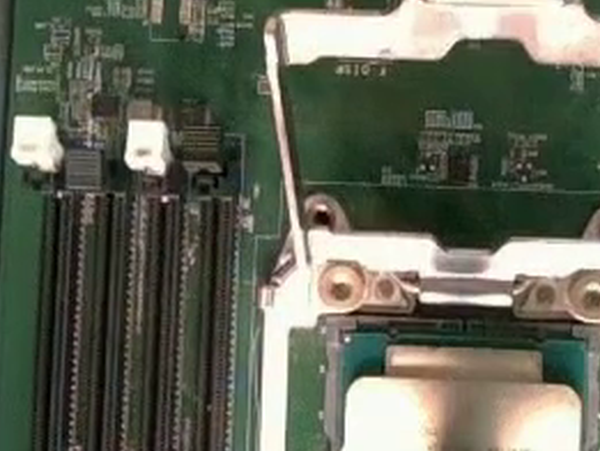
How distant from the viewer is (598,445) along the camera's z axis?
169 millimetres

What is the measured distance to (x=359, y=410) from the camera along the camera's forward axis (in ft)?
0.55

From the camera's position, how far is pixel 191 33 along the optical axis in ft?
0.59

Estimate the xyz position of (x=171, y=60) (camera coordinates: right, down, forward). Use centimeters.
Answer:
(-2.5, -3.2, 18.0)

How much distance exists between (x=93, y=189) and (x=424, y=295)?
0.204 feet

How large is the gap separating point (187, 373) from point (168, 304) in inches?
0.53

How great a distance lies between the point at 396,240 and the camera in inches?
6.34

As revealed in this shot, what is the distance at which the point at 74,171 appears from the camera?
163 millimetres

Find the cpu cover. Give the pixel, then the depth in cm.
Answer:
(481, 28), 11.6 cm

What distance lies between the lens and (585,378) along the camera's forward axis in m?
0.17

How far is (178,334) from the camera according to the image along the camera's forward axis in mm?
178

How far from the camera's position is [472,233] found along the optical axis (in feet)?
0.56

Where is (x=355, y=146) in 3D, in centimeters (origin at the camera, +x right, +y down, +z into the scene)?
(1.1, -1.5, 17.5)

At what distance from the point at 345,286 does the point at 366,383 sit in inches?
0.70

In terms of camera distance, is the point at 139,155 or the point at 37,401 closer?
the point at 139,155

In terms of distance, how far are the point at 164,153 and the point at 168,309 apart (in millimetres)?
32
